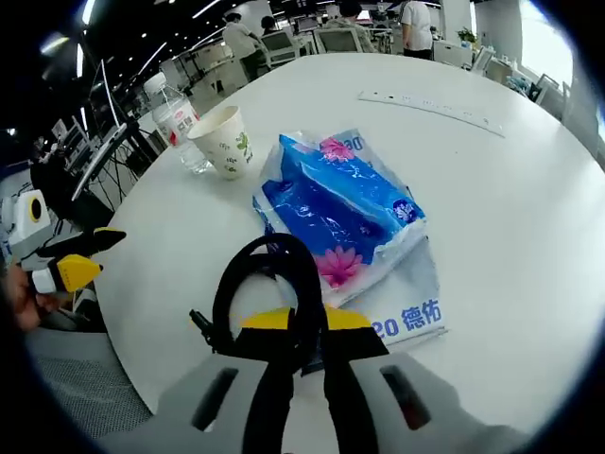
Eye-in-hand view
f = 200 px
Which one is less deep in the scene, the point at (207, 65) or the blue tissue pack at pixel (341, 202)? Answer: blue tissue pack at pixel (341, 202)
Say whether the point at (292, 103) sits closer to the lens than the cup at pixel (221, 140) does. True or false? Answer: false
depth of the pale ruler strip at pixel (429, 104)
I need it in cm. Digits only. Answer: 26.7
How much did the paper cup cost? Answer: Can't tell from the photo.
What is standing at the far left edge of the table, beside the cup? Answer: It is a clear plastic bottle with a white cap.
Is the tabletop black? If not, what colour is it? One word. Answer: White
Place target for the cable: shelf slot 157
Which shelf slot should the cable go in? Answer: Shelf slot 157
